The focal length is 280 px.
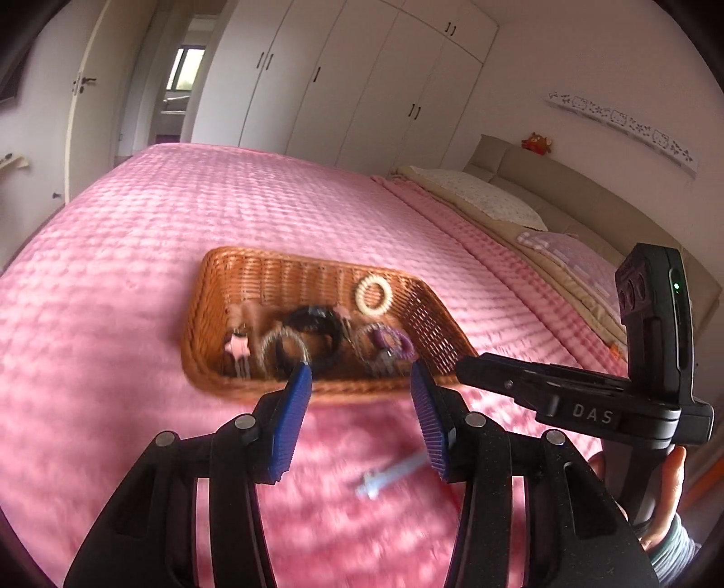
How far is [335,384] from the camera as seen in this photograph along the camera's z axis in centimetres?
19.6

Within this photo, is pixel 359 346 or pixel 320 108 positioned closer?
pixel 359 346

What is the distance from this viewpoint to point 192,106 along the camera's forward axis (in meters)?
1.499

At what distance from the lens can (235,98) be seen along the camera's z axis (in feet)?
4.420

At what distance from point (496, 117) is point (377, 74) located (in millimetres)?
998

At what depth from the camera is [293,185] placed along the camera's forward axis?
781mm

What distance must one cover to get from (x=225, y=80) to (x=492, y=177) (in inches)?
74.70

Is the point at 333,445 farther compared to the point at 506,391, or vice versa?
the point at 333,445

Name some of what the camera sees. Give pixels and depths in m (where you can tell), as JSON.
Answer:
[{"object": "pale blue hair clip", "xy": [389, 475], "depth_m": 0.200}, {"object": "cream spiral hair tie", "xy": [373, 296]}, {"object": "black bracelet", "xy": [317, 328]}, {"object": "wicker basket", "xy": [212, 289], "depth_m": 0.245}]

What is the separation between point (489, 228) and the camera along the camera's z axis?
3.384 ft

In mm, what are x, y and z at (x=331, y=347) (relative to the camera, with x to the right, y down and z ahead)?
(-29, 46, 266)

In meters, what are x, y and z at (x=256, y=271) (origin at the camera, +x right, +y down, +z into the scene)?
(-0.121, -0.033, 0.305)

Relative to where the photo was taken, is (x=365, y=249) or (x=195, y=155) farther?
(x=195, y=155)

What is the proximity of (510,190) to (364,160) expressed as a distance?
1151 mm

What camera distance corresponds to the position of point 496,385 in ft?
0.476

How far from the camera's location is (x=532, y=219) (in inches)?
43.42

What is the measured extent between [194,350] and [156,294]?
0.154 meters

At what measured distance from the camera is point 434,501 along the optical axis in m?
0.190
